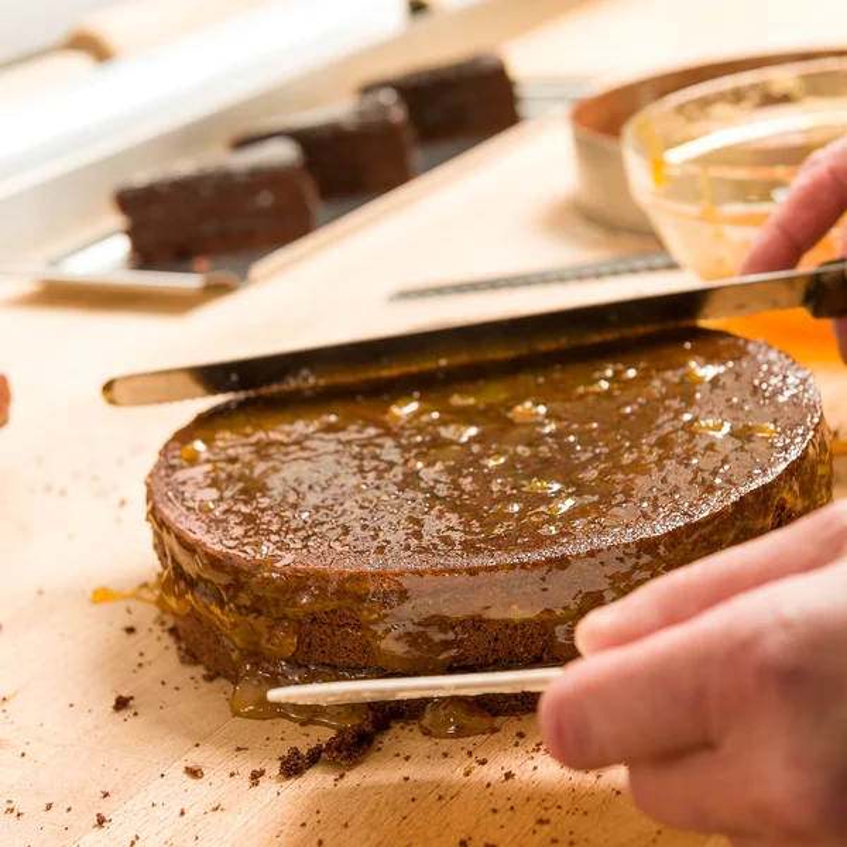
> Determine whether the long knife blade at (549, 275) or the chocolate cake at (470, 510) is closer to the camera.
The chocolate cake
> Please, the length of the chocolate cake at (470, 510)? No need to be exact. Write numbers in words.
Twenty-two centimetres
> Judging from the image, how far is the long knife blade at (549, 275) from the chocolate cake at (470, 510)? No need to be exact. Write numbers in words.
Thirty centimetres
